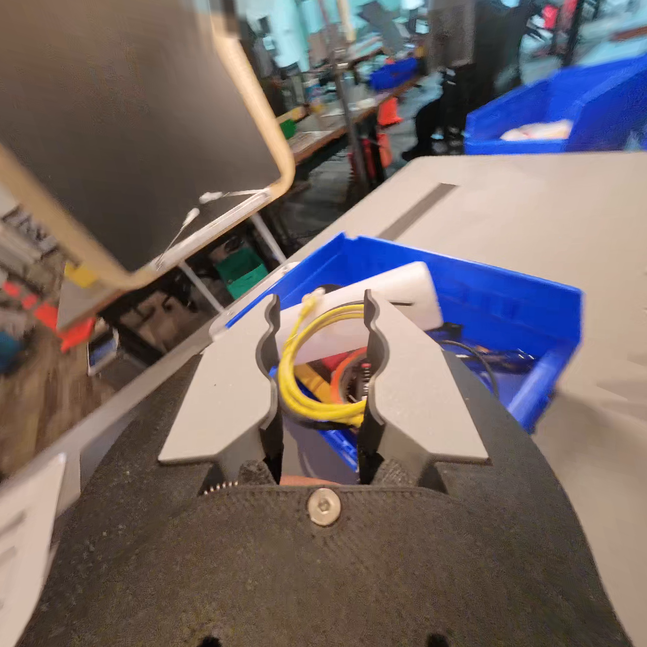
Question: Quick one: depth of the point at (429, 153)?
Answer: 243.0cm

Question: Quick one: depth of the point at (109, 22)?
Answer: 32.9cm

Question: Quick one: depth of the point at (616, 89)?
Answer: 48.2cm

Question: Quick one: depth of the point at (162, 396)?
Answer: 7.7cm

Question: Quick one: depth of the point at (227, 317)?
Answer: 52.5cm

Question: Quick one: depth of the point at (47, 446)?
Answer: 188.8cm

